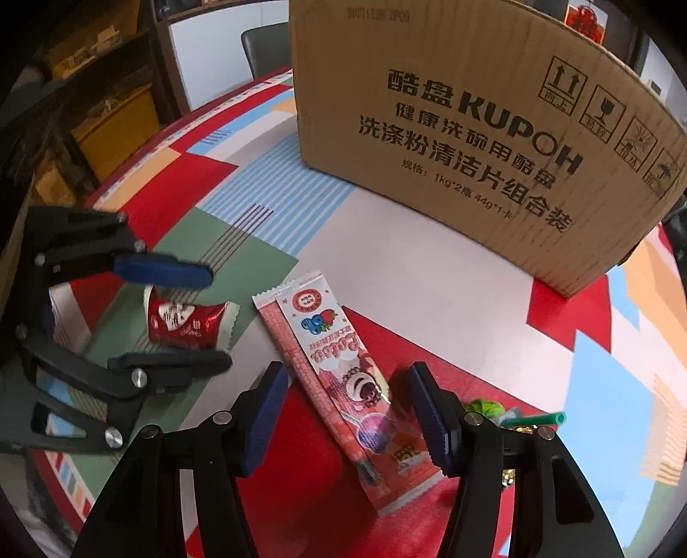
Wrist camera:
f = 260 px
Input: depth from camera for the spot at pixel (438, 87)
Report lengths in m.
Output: 0.090
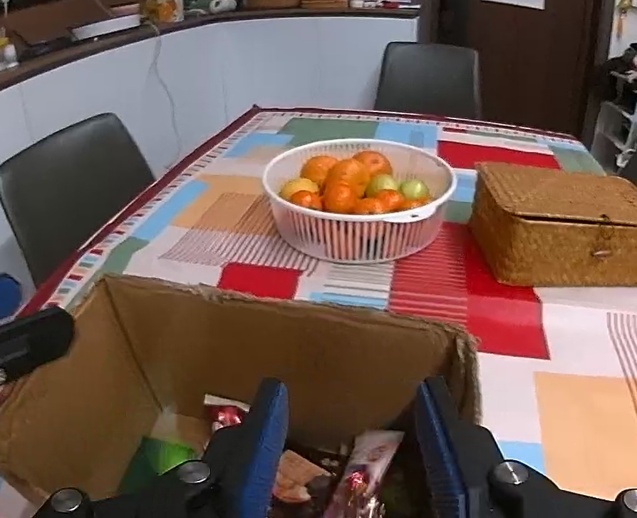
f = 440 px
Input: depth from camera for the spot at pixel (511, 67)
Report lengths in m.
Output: 2.013
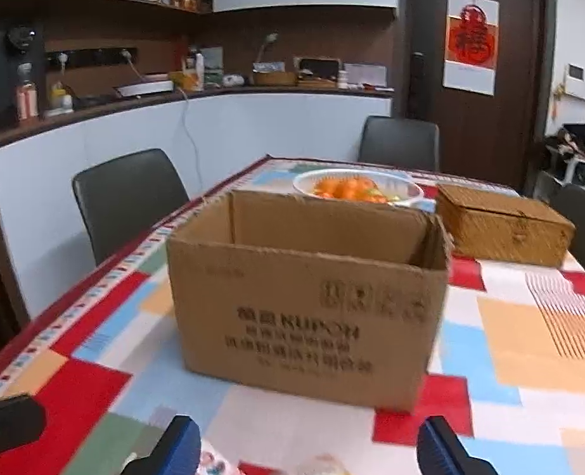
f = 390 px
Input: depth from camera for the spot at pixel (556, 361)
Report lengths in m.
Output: 0.380
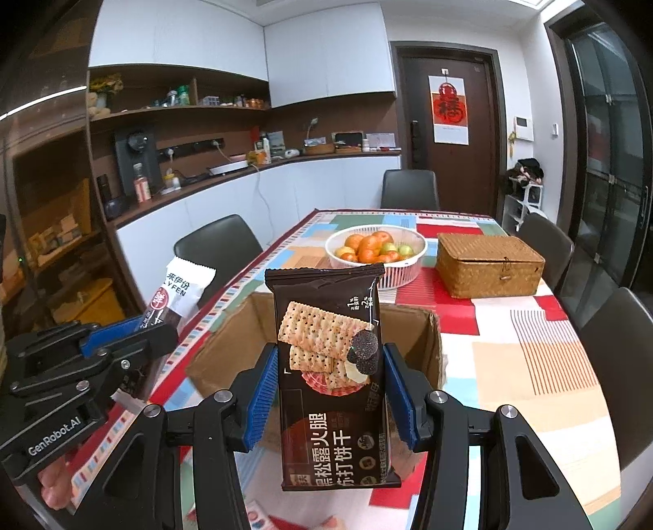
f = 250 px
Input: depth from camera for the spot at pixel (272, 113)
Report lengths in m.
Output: 1.950
